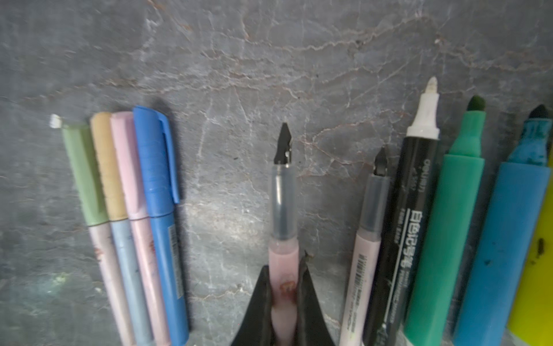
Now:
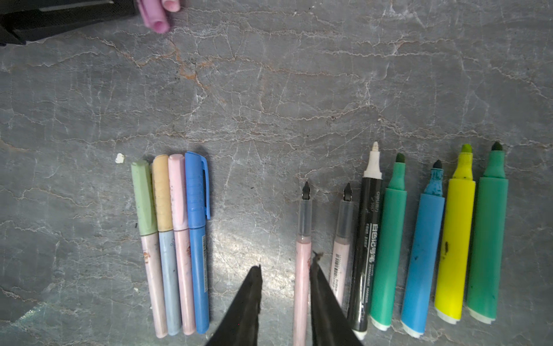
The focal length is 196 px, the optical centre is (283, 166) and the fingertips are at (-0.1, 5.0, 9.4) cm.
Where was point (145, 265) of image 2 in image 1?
[99, 264]
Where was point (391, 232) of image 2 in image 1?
[450, 222]
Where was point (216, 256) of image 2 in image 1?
[193, 252]
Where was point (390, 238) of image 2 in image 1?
[447, 232]
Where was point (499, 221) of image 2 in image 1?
out of view
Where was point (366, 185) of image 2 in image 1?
[409, 151]
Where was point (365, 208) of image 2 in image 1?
[403, 186]
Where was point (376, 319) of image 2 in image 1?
[416, 343]
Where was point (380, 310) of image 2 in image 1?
[424, 332]
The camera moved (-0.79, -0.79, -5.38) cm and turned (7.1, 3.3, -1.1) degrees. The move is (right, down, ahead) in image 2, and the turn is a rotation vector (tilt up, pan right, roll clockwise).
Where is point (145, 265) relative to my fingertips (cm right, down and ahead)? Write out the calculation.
Match in image 1: (99, 264)
Lens distortion: small
Corrected for the turn = (99, 264) rotated by (-7.1, -3.3, 1.1) degrees = (58, 300)
Parallax in x = 58 − 145 = -87 px
Pixels from centre = 58 − 283 = -225 px
Depth = (focal length × move right − pixels from centre × move ahead) ÷ parallax = (196 × (-0.79) − (-225) × (-5.38)) ÷ (-87) = (-154.84 − 1210.5) ÷ (-87) = -1365.34 ÷ (-87) = 15.7 cm
Right of the camera ≈ -11.1 cm
Down from the camera ≈ 7.4 cm
From the fingertips = (right, down, depth) − fingertips = (-11.1, 7.4, 15.7) − (-0.1, 5.0, 9.4) = (-11.0, 2.4, 6.3) cm
Is that point where the fingertips would close? no
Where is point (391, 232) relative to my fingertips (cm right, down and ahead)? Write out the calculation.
Match in image 1: (450, 222)
Lens distortion: small
Corrected for the turn = (450, 222) rotated by (-7.1, -3.3, 1.1) degrees = (437, 249)
Parallax in x = 437 − 391 = 46 px
Pixels from centre = 437 − 283 = 154 px
Depth = (focal length × move right − pixels from centre × move ahead) ÷ parallax = (196 × (-0.79) − 154 × (-5.38)) ÷ 46 = (-154.84 − (-828.52)) ÷ 46 = 673.68 ÷ 46 = 14.6 cm
Right of the camera ≈ 8.0 cm
Down from the camera ≈ 4.7 cm
From the fingertips = (right, down, depth) − fingertips = (8.0, 4.7, 14.6) − (-0.1, 5.0, 9.4) = (8.1, -0.3, 5.2) cm
Is that point where the fingertips would close? no
